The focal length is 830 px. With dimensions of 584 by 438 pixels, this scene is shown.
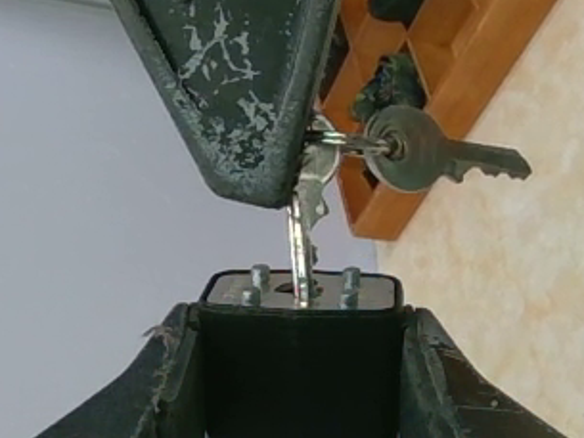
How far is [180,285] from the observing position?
78.8 cm

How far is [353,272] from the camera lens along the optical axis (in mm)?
143

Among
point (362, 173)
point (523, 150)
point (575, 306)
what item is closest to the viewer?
point (575, 306)

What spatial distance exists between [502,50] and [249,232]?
0.322m

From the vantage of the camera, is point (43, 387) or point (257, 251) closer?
point (43, 387)

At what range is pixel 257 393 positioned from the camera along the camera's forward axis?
0.432 feet

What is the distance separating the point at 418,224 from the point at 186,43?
2.167 ft

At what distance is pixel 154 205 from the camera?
819 mm

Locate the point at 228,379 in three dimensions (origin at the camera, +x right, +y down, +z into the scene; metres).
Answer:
(-0.010, 0.026, 0.132)

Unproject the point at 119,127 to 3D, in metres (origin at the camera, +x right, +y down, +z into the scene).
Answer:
(-0.174, -0.093, 0.847)

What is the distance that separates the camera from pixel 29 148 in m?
0.801

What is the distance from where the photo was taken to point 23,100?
2.700 feet

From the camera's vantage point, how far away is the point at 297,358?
0.129 m

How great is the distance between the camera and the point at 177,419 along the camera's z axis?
0.322 ft

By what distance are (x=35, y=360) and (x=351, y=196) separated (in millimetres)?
328

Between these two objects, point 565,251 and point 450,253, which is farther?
point 450,253

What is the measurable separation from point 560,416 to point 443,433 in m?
0.508

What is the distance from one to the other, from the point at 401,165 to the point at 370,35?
672 millimetres

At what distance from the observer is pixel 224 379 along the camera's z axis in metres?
0.133

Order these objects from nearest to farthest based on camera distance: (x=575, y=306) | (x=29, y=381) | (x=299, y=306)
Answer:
(x=299, y=306) → (x=575, y=306) → (x=29, y=381)

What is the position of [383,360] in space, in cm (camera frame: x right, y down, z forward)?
(1.4, 2.2, 12.8)

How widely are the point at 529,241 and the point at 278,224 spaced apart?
308 mm

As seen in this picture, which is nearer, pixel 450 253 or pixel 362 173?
pixel 450 253
